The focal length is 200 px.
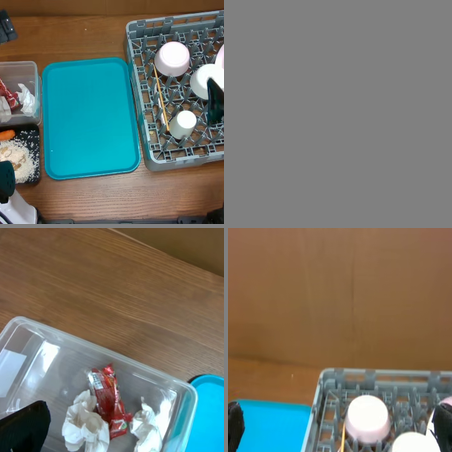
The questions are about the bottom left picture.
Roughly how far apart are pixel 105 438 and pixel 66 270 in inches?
14.48

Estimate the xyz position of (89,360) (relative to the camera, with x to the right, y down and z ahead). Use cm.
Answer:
(-4.2, 4.1, 41.4)

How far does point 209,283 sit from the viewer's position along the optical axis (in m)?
0.425

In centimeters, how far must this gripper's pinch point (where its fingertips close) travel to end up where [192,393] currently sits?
21.1

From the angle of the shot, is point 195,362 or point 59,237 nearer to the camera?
point 195,362

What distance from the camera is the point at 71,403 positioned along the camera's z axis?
399 millimetres

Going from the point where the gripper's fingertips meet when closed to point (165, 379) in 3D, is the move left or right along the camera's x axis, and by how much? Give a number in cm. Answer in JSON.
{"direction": "right", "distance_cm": 6.5}

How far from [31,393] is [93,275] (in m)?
0.279

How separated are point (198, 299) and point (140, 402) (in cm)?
25.0

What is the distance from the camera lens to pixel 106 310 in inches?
17.55

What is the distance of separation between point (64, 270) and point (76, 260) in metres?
0.035

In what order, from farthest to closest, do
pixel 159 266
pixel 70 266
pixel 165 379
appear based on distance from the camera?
1. pixel 70 266
2. pixel 159 266
3. pixel 165 379

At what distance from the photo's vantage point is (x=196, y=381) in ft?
1.209

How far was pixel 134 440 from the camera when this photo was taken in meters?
0.366

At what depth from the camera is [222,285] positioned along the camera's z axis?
0.419 metres

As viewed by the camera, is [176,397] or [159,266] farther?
[159,266]

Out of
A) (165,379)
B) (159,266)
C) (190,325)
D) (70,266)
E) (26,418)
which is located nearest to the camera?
(26,418)

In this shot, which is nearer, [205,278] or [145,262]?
[205,278]

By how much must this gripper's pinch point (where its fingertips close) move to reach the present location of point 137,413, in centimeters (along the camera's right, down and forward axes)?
(2.9, 9.0, 24.4)

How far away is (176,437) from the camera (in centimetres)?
31.9

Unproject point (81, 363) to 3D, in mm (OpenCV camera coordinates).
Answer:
(-59, 46, 416)

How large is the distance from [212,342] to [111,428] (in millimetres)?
257

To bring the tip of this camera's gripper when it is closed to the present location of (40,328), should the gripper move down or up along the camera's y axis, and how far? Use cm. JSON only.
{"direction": "up", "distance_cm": 5.2}

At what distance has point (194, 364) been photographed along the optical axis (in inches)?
15.19

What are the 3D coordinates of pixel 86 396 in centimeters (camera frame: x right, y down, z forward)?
(-4.4, 10.0, 37.1)

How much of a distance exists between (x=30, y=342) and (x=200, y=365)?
332 mm

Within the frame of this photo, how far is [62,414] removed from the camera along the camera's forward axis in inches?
15.61
